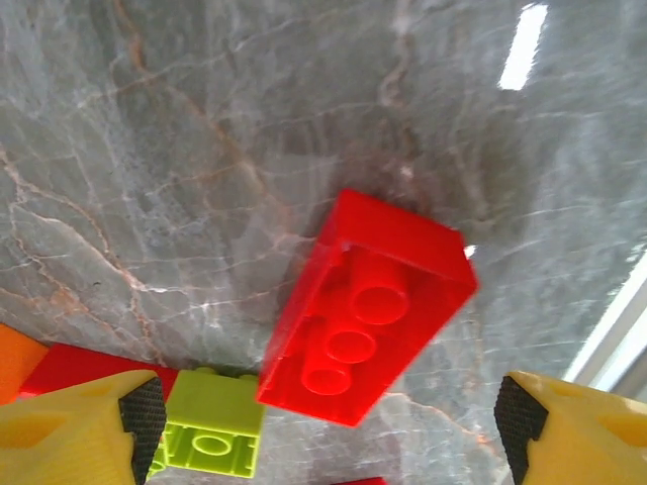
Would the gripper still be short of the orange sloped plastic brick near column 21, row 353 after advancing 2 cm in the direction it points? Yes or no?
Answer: yes
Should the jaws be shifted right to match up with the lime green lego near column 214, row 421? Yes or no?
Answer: no
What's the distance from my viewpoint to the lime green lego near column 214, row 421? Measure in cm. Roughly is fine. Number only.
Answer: 13
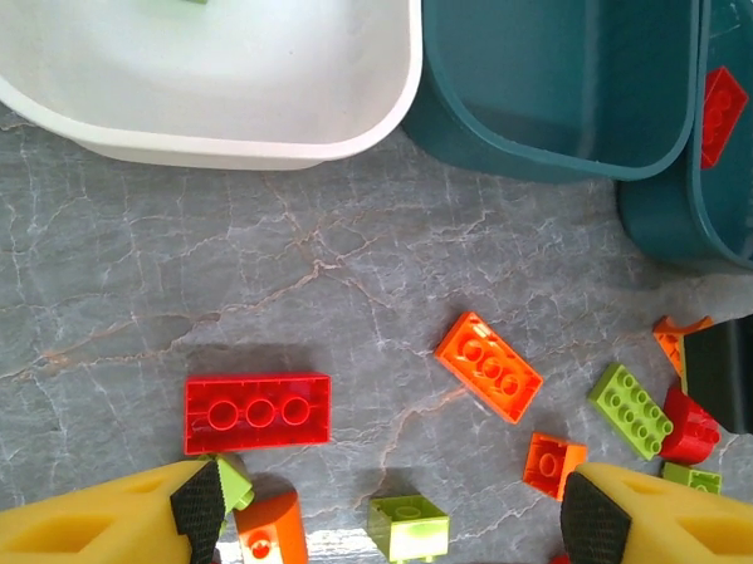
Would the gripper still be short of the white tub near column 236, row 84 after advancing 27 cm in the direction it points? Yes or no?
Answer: no
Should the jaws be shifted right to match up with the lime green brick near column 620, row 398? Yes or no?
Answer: yes
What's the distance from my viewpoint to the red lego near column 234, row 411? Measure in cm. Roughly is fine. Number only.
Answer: 22
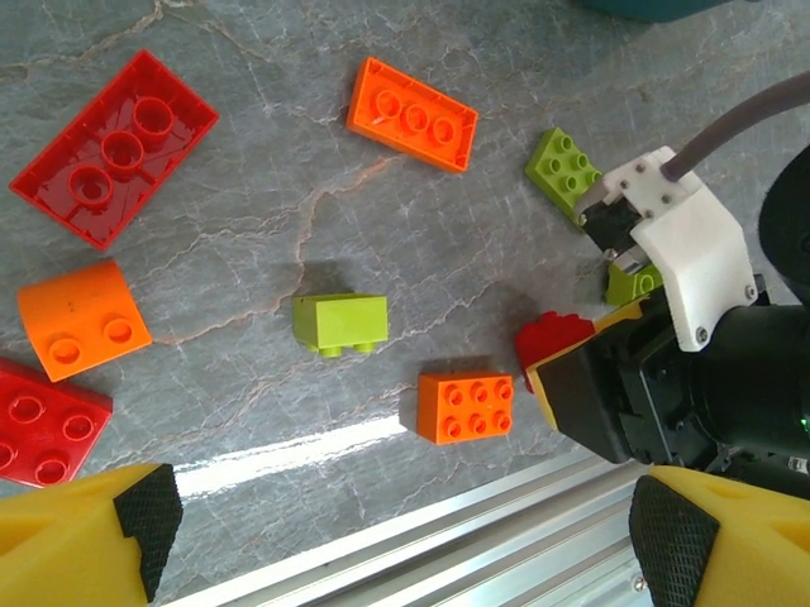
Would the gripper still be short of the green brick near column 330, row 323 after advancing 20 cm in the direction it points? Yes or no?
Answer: no
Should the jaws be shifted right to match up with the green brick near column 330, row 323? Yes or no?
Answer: no
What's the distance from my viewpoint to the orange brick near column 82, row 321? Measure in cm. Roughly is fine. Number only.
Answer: 16
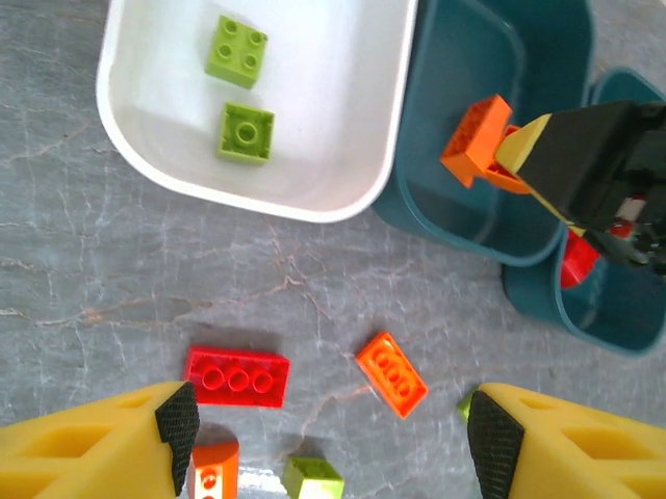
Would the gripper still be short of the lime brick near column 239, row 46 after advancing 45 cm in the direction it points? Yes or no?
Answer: no
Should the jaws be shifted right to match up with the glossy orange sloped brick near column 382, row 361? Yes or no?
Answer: yes
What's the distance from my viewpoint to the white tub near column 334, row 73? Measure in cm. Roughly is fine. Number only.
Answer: 30
